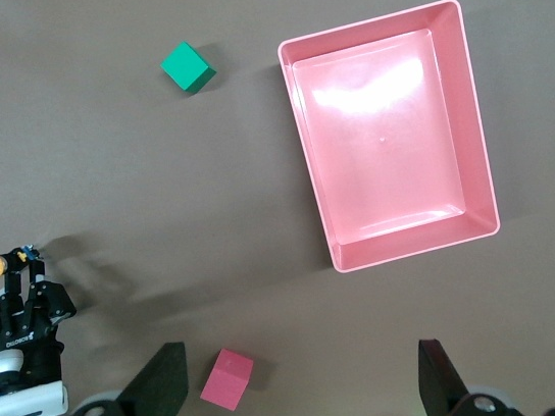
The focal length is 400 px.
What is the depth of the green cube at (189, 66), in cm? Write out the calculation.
Actual size ≈ 5.1 cm
Edges: (175, 81), (200, 56)
Size in the image = sqrt((200 - 175)^2 + (81 - 56)^2) = 35 px
Distance = focal length * actual size / size in the image = 400 * 5.1 / 35 = 58.3 cm
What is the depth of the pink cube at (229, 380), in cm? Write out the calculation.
Actual size ≈ 6.1 cm
Edges: (211, 372), (245, 387)
Size in the image = sqrt((245 - 211)^2 + (387 - 372)^2) = 37 px
Distance = focal length * actual size / size in the image = 400 * 6.1 / 37 = 65.9 cm
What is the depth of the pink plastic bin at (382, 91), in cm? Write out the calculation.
Actual size ≈ 32.4 cm
Edges: (366, 21), (425, 250)
Size in the image = sqrt((425 - 366)^2 + (250 - 21)^2) = 236 px
Distance = focal length * actual size / size in the image = 400 * 32.4 / 236 = 54.9 cm
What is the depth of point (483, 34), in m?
0.597
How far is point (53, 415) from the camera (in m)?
0.449
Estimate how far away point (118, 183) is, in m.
0.623
